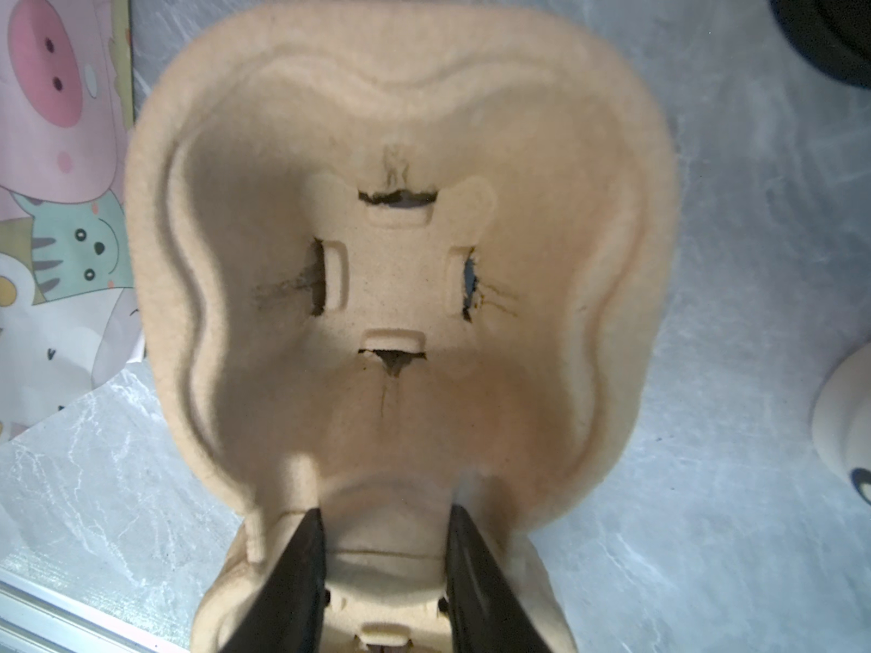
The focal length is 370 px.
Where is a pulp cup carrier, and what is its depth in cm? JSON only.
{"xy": [401, 282], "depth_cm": 11.4}
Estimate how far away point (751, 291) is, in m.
0.126
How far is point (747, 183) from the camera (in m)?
0.118
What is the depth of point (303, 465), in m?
0.091
